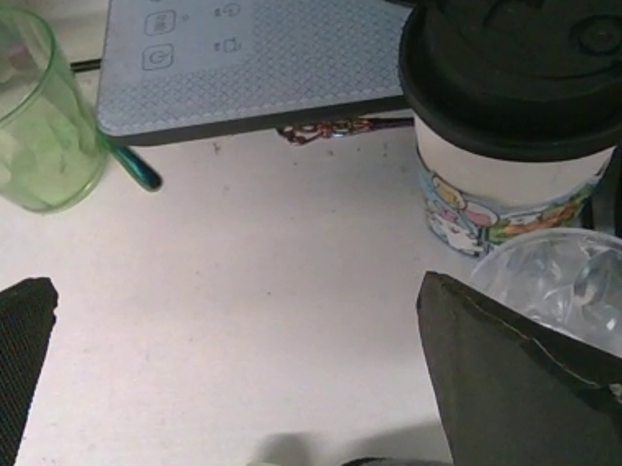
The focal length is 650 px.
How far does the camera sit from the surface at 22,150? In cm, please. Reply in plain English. It's 29.3 cm away.
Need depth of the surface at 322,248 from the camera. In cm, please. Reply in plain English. I'd say 32.5 cm.
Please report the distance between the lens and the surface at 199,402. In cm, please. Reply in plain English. Looks like 29.4 cm.
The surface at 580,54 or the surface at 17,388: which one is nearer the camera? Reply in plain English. The surface at 17,388 is closer to the camera.
